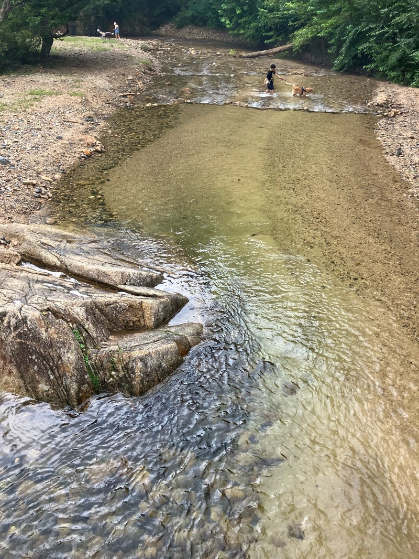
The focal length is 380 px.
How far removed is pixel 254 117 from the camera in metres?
16.4

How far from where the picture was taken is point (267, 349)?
232 inches

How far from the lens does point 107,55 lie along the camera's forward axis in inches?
938

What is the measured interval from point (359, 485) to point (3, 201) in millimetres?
9073

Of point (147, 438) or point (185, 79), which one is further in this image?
point (185, 79)

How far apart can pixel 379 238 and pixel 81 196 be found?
7.47m

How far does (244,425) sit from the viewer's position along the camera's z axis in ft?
15.5

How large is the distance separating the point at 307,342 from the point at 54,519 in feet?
13.5

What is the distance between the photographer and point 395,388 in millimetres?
5344

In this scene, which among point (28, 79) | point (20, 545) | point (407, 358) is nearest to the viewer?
point (20, 545)

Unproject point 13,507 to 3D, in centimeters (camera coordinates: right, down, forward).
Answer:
(-196, 228, 377)

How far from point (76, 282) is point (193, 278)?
2248 millimetres

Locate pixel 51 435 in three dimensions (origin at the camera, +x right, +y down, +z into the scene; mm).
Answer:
(-1878, 1847, 4449)

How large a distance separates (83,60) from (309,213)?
19.2 meters

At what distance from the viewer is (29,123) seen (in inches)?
504

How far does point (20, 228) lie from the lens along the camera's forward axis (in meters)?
7.28

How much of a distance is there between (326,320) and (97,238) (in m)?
4.97

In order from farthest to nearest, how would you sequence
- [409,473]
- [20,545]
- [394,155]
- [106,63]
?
1. [106,63]
2. [394,155]
3. [409,473]
4. [20,545]

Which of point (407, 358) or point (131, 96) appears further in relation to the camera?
point (131, 96)

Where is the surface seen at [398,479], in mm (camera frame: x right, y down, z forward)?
(2155, 2281, 4285)

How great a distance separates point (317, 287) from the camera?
723cm

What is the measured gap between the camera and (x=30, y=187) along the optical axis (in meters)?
9.77
